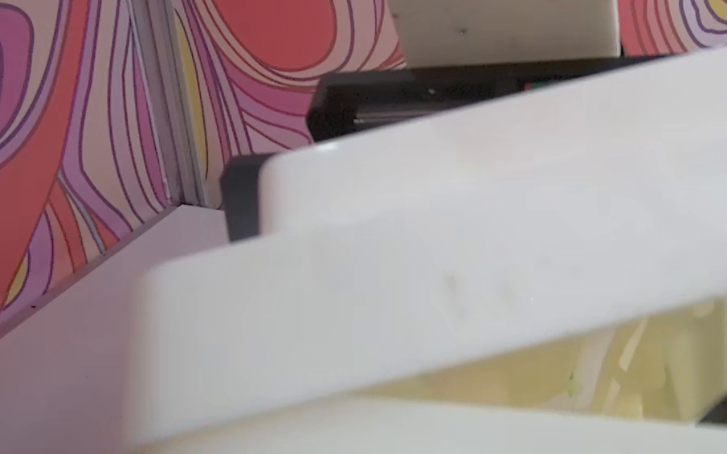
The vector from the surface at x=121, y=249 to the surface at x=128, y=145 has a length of 123 millimeters.
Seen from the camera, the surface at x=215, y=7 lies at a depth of 767 millimeters.
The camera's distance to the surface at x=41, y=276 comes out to 686 millimeters.
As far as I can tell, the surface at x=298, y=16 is 734 millimeters from the camera.
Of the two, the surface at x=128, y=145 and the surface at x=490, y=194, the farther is the surface at x=128, y=145.
